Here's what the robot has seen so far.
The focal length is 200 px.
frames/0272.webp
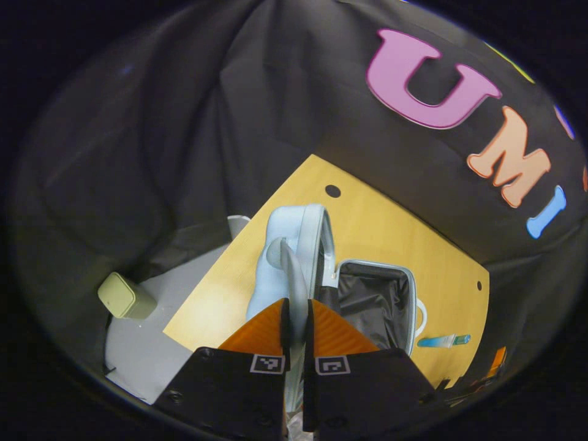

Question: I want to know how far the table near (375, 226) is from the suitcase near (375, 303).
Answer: About 27.0 centimeters

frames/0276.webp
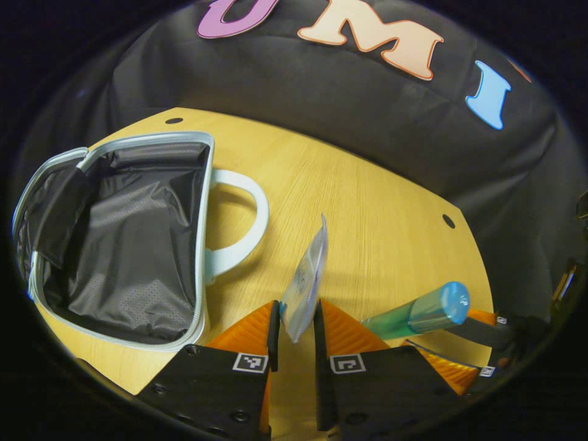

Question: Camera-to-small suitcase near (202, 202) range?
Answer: About 16.7 centimeters

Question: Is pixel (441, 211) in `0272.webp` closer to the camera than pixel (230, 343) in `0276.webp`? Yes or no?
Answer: No

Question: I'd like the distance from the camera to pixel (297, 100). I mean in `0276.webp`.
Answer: About 42.6 centimeters

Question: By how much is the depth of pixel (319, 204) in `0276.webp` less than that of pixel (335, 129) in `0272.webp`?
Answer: 23.7 centimeters

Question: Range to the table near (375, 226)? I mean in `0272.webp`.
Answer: About 57.6 centimeters

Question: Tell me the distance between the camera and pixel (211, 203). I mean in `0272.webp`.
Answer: About 91.4 centimeters

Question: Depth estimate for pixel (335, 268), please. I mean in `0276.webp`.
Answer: About 23.8 centimeters

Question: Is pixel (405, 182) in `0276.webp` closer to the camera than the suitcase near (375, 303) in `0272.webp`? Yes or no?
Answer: No

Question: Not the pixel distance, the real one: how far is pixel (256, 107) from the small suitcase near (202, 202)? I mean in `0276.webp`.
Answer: About 46.6 centimeters

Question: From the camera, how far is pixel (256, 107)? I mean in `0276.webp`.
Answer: About 47.4 centimeters

